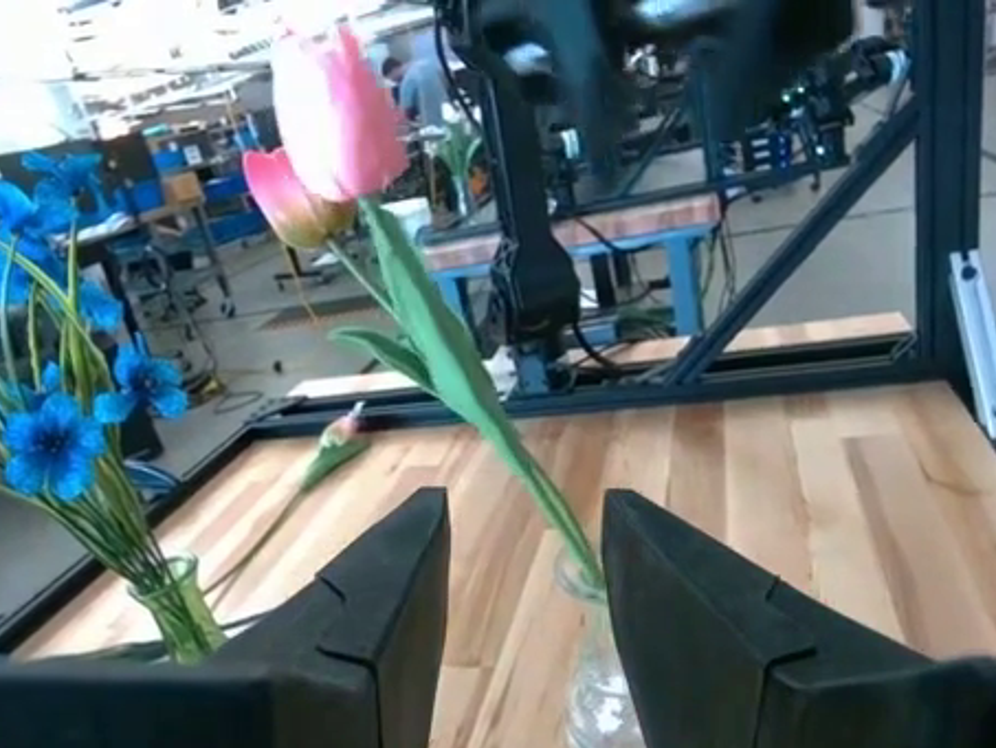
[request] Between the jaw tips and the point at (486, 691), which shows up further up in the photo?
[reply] the jaw tips
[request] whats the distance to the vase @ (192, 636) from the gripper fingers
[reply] approx. 33.6 centimetres
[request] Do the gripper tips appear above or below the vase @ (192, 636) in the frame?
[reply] above
